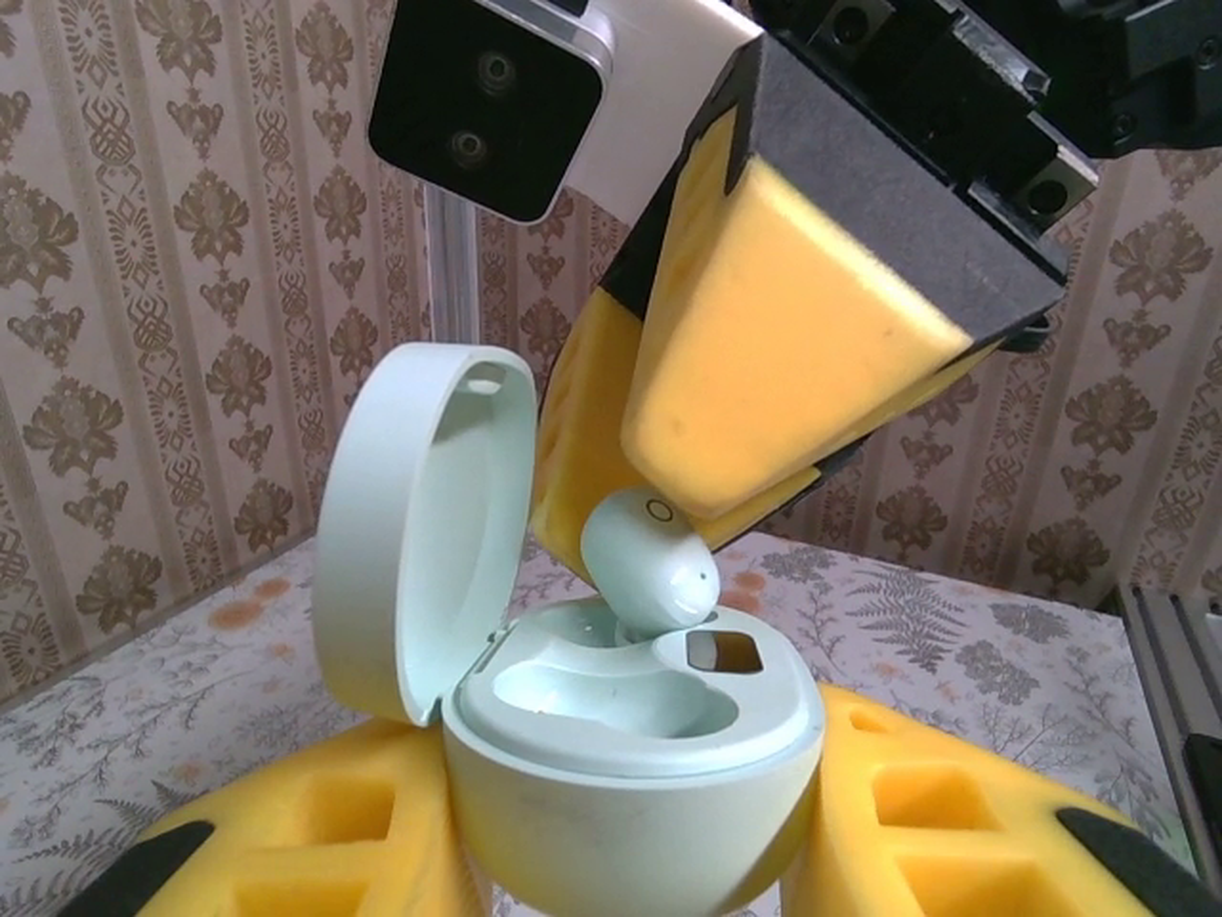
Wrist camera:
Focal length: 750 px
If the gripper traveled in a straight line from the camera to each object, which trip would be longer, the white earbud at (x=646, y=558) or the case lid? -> the white earbud
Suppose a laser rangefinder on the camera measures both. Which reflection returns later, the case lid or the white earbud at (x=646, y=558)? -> the white earbud
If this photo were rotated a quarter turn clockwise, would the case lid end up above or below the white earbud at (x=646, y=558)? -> above
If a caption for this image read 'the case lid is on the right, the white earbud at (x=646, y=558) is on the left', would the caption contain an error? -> yes
